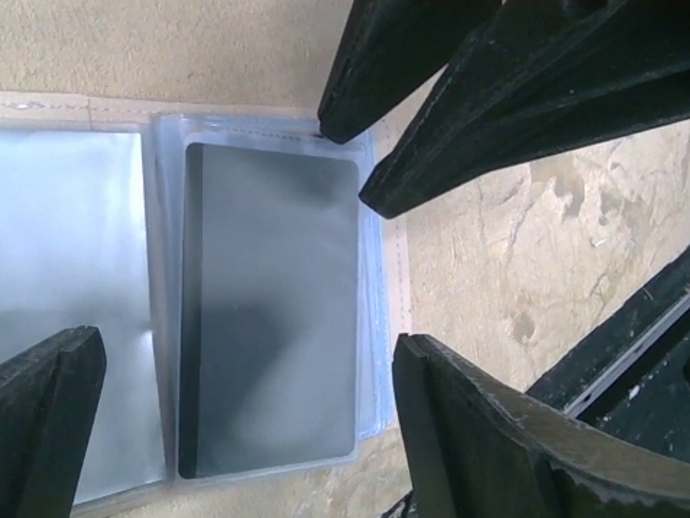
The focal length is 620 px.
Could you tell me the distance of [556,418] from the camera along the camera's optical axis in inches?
3.81

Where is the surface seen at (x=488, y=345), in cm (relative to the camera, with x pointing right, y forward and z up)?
(5.3, 24.4, -3.3)

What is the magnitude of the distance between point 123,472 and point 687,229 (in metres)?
0.309

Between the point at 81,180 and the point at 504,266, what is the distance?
165mm

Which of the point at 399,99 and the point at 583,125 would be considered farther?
the point at 399,99

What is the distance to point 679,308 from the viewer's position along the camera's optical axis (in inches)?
13.44

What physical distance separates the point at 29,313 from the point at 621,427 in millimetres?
259

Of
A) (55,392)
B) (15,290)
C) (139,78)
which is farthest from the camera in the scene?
(139,78)

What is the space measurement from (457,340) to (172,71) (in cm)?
13.8

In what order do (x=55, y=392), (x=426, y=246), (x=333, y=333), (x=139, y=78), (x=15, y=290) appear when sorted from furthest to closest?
(x=426, y=246)
(x=333, y=333)
(x=139, y=78)
(x=15, y=290)
(x=55, y=392)

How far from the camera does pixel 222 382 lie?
6.22 inches

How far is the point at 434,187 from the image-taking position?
6.06 inches

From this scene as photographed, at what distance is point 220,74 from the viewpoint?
0.174 metres

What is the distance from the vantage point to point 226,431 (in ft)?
0.525

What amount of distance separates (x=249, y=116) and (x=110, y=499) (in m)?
0.110

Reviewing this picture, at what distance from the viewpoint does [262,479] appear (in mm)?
182

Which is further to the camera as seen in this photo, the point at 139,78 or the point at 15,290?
the point at 139,78

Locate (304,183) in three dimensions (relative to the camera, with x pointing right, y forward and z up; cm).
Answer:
(-1.2, 17.3, 2.1)

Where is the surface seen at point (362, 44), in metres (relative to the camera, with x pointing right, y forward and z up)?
(0.004, 0.144, 0.050)

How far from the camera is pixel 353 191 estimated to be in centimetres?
18.6

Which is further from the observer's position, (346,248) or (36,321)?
(346,248)

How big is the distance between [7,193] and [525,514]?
4.89 inches

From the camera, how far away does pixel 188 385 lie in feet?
0.507
